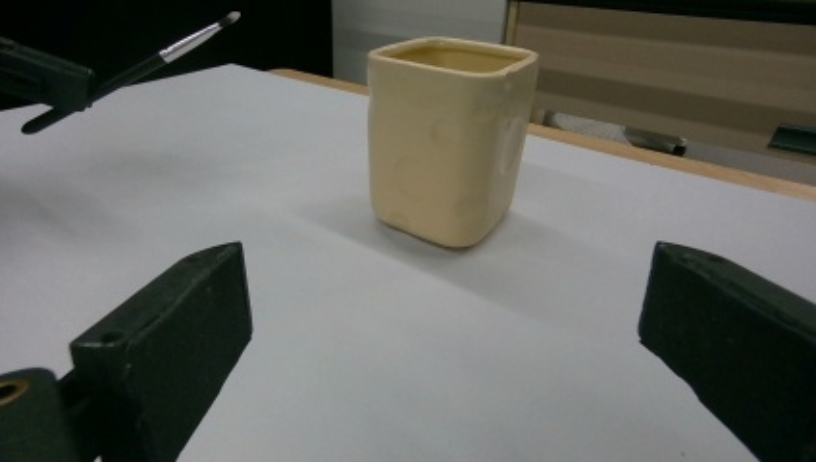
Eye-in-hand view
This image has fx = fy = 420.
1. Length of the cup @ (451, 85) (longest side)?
13.1cm
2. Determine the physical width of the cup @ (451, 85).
9.2cm
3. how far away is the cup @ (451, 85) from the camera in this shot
20.2cm
